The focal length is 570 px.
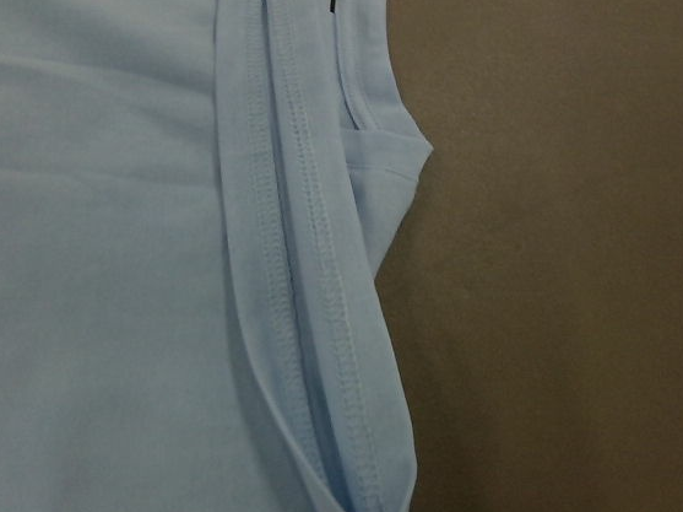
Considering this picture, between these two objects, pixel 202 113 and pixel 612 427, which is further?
pixel 202 113

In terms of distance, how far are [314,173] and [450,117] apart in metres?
0.072

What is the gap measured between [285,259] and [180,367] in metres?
0.052

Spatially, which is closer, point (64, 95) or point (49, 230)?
point (49, 230)

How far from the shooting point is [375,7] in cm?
26.9

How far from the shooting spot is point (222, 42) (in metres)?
0.251

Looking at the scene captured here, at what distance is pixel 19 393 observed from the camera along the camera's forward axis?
0.184m

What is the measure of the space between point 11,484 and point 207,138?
139mm

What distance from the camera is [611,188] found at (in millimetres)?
241

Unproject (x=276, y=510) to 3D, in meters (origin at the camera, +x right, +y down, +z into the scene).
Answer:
(-0.020, 0.080, 0.177)

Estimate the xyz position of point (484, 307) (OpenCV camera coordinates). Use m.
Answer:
(0.054, 0.019, 0.213)

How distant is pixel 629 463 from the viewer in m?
0.194

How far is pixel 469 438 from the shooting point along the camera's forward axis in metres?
0.192

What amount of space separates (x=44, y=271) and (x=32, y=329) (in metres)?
0.021

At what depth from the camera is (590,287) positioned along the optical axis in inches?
8.68

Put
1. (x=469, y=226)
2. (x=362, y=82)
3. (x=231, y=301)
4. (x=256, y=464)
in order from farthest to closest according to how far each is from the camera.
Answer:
1. (x=362, y=82)
2. (x=469, y=226)
3. (x=231, y=301)
4. (x=256, y=464)

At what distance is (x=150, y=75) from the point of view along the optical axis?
24.0 centimetres

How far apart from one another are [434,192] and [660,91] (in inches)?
5.05

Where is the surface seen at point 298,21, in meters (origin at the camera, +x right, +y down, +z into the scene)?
(-0.019, -0.106, 0.260)

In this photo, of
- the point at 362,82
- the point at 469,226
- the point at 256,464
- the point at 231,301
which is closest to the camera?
the point at 256,464

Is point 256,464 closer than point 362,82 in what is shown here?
Yes

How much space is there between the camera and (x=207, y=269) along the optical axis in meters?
0.208

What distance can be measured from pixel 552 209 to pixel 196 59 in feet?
0.535
